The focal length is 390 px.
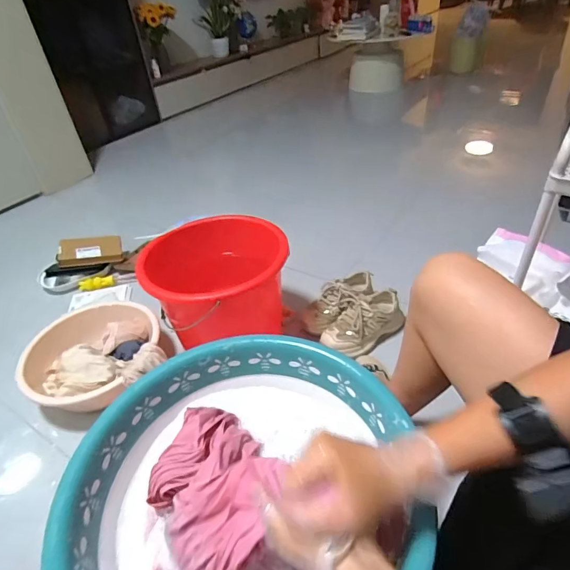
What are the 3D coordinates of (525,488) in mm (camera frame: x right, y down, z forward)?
(184, 155, 300)

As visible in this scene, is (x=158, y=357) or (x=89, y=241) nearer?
(x=158, y=357)

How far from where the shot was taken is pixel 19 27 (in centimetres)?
158.6

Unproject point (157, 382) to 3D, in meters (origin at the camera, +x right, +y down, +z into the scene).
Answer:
(-0.165, 0.126, 0.509)

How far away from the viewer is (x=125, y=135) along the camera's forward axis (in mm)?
2601

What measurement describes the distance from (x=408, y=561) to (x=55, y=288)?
129.3cm

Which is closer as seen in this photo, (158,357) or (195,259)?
(158,357)

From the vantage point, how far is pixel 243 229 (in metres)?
1.072

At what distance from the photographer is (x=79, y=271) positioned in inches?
51.07

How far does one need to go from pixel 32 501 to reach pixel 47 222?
1.645 m

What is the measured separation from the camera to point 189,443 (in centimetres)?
46.3

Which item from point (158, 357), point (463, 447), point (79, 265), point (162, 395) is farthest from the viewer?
point (79, 265)

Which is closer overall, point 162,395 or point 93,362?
point 162,395

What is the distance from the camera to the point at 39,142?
1878 mm

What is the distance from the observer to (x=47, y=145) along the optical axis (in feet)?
6.268

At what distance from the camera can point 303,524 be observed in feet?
1.015

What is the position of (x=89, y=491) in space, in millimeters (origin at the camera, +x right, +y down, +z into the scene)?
(-210, 221, 425)

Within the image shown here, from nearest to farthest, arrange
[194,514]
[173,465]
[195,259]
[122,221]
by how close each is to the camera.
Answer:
[194,514]
[173,465]
[195,259]
[122,221]

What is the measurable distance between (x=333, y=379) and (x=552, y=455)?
25.5cm

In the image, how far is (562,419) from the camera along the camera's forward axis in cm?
30.7

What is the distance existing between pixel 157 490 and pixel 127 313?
28.70 inches

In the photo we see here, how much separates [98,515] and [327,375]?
300mm

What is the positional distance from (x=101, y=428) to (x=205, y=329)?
0.507 metres
